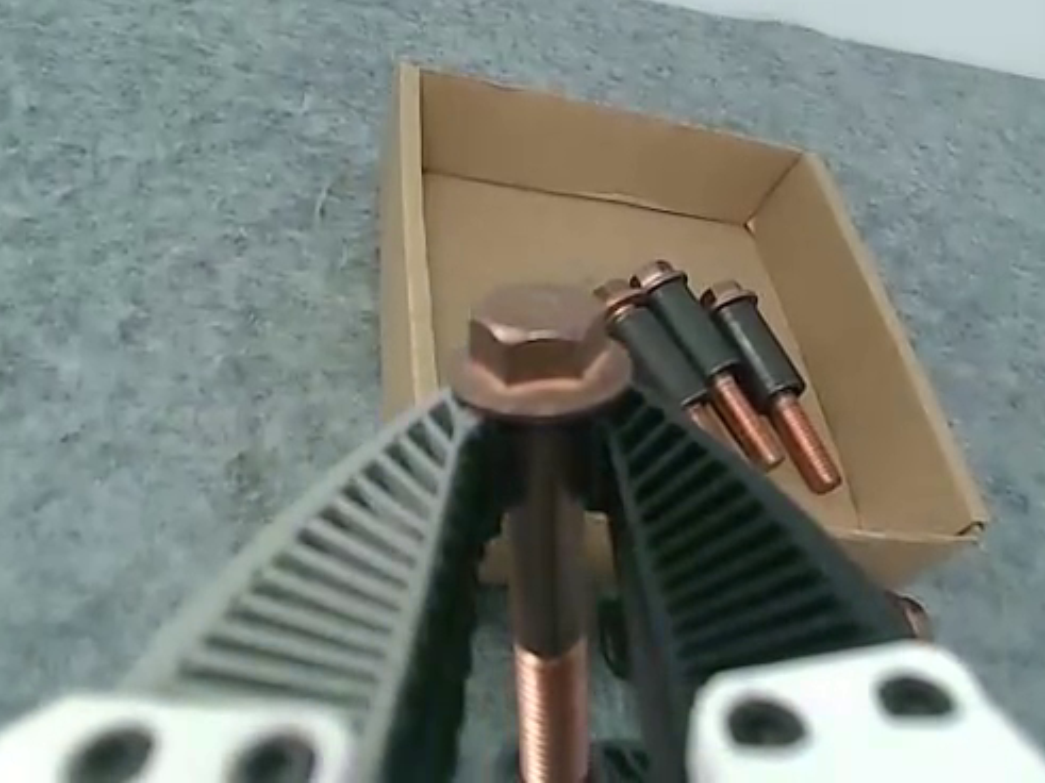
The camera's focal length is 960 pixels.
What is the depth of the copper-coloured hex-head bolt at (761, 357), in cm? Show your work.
True span ≈ 7.4 cm
Endpoints: (720, 283), (834, 488)
Apparent span = √((834 − 720)² + (488 − 283)²) = 235 px
Distance = focal length × true span / apparent span = 960 × 7.4 / 235 = 30.2 cm
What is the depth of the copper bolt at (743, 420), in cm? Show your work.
True span ≈ 3.2 cm
Endpoints: (714, 377), (774, 467)
Apparent span = √((774 − 714)² + (467 − 377)²) = 108 px
Distance = focal length × true span / apparent span = 960 × 3.2 / 108 = 28.4 cm
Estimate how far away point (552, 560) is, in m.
0.12
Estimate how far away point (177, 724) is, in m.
0.07
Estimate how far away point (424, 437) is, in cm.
10.7
